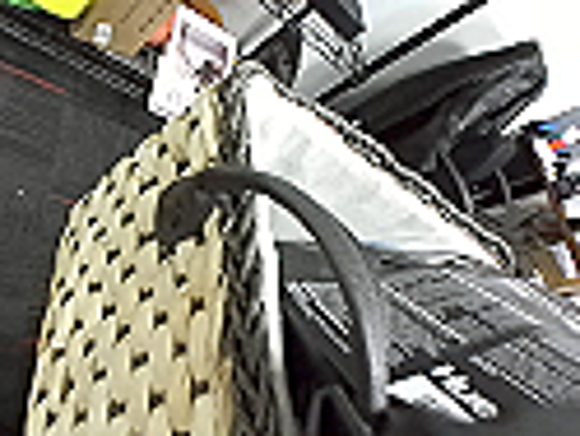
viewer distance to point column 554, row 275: 2.269 meters.
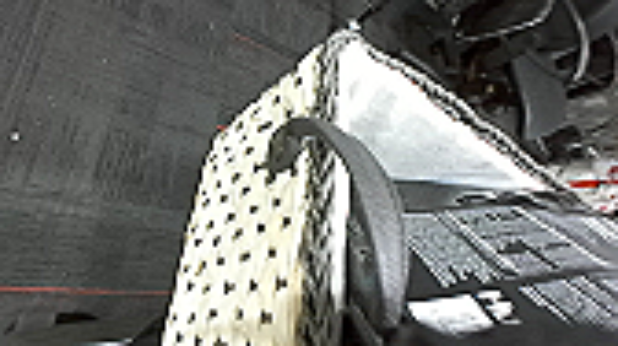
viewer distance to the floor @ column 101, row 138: 0.735 meters.
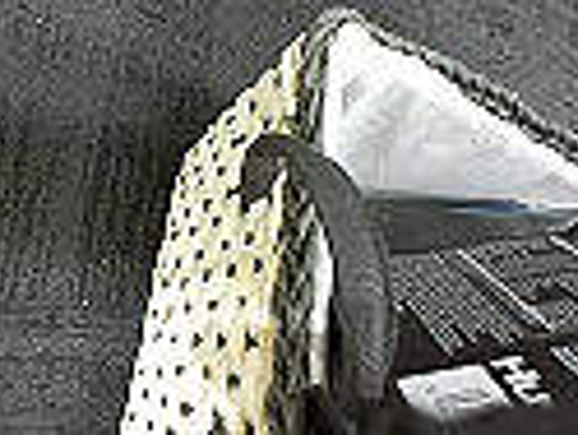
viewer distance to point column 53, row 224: 0.340 meters.
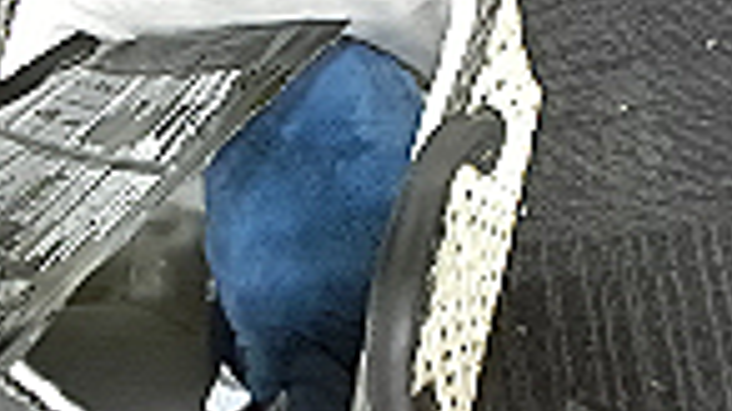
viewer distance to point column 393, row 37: 0.252 meters.
